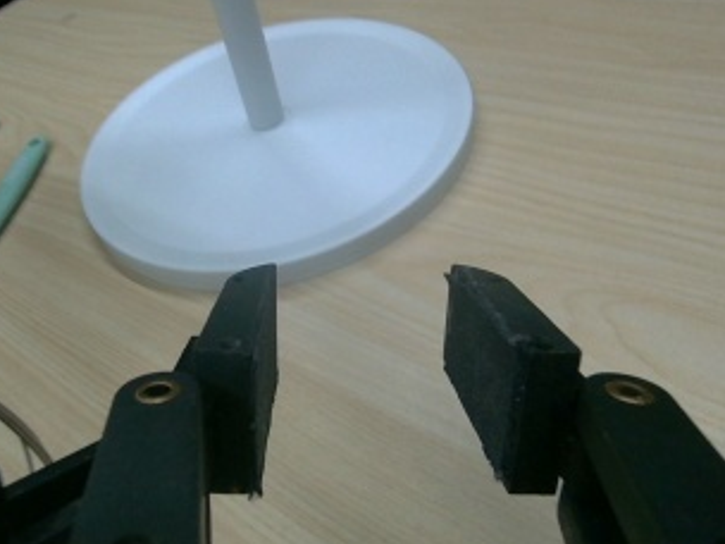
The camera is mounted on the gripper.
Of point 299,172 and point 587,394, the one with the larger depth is point 299,172.
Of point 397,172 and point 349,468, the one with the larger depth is point 397,172.
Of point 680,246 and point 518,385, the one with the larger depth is point 680,246.
